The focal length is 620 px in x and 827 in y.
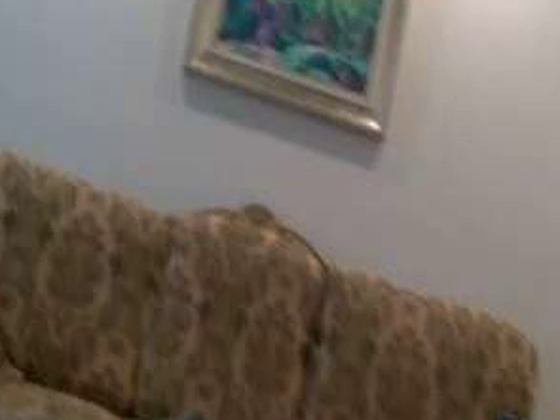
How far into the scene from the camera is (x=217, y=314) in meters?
2.023

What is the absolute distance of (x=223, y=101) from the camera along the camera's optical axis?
2386 mm

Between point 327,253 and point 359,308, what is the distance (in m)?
0.342

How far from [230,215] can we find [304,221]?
29.6cm

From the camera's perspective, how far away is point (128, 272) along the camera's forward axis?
2.036 metres

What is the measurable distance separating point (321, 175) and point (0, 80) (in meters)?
1.237

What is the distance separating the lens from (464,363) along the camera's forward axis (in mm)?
2008

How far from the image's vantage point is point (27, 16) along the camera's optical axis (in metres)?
2.397

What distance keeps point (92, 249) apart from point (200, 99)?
24.36 inches

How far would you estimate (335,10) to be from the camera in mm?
2397

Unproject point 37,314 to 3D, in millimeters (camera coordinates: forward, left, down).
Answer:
(1957, 755, 245)

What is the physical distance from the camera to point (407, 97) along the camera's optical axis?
238.7 centimetres

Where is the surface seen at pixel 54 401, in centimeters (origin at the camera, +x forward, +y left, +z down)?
(176.0, 63.4, 40.6)

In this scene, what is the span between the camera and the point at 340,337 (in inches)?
79.70

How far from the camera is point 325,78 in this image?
2.393 metres

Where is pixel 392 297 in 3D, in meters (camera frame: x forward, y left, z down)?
(2.064, -0.380, 0.221)

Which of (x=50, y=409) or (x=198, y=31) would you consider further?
(x=198, y=31)

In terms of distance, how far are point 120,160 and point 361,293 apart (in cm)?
98.8

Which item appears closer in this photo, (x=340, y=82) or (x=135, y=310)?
(x=135, y=310)

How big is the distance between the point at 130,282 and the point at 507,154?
1.458 meters
